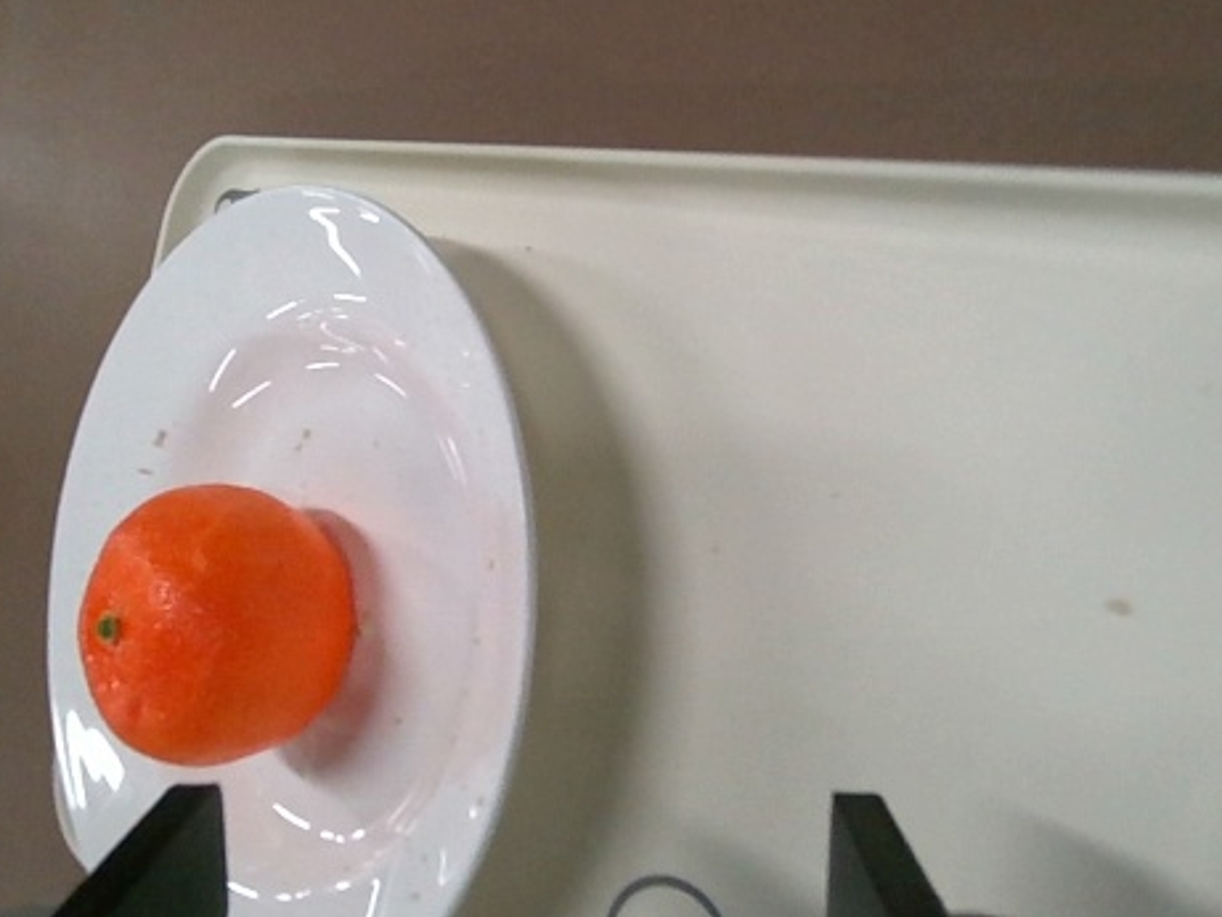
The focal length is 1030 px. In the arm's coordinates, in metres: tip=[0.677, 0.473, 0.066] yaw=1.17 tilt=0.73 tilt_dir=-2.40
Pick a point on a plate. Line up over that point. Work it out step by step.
Plate: pixel (306, 359)
Going straight down, the gripper lands at: (739, 766)
Gap right in the picture ≈ -0.138 m
Gap up in the picture ≈ 0.109 m
Picture right, in the arm's axes = (cos(yaw), sin(yaw)) = (cos(1.17), sin(1.17)) = (0.390, 0.921)
Picture up, in the arm's axes = (-sin(yaw), cos(yaw)) = (-0.921, 0.390)
Move = gap right × picture right + gap up × picture up = -0.138 × (0.390, 0.921) + 0.109 × (-0.921, 0.390) = (-0.154, -0.085) m
Target = tip + move = (0.677, 0.473) + (-0.154, -0.085) = (0.523, 0.388) m
Length of the move = √((-0.154)² + (-0.085)²) = 0.176 m
Lined up before the move (within 0.02 m)? 0.176 ≥ 0.02, so no
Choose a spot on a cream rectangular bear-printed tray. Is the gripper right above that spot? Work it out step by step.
Cream rectangular bear-printed tray: pixel (987, 496)
Going straight down, the gripper lands at: (739, 766)
Gap right in the picture ≈ 0.055 m
Gap up in the picture ≈ 0.053 m
Picture right, in the arm's axes = (cos(yaw), sin(yaw)) = (cos(1.17), sin(1.17)) = (0.390, 0.921)
Picture up, in the arm's axes = (-sin(yaw), cos(yaw)) = (-0.921, 0.390)
Move = gap right × picture right + gap up × picture up = 0.055 × (0.390, 0.921) + 0.053 × (-0.921, 0.390) = (-0.027, 0.071) m
Target = tip + move = (0.677, 0.473) + (-0.027, 0.071) = (0.650, 0.544) m
Length of the move = √((-0.027)² + 0.071²) = 0.076 m
Lined up (within 0.02 m)? 0.076 ≥ 0.02, so no
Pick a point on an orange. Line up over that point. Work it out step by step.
Orange: pixel (216, 616)
Going straight down, the gripper lands at: (739, 766)
Gap right in the picture ≈ -0.117 m
Gap up in the picture ≈ 0.033 m
Picture right, in the arm's axes = (cos(yaw), sin(yaw)) = (cos(1.17), sin(1.17)) = (0.390, 0.921)
Picture up, in the arm's axes = (-sin(yaw), cos(yaw)) = (-0.921, 0.390)
Move = gap right × picture right + gap up × picture up = -0.117 × (0.390, 0.921) + 0.033 × (-0.921, 0.390) = (-0.076, -0.095) m
Target = tip + move = (0.677, 0.473) + (-0.076, -0.095) = (0.601, 0.378) m
Length of the move = √((-0.076)² + (-0.095)²) = 0.122 m
Lined up before the move (within 0.02 m)? 0.122 ≥ 0.02, so no
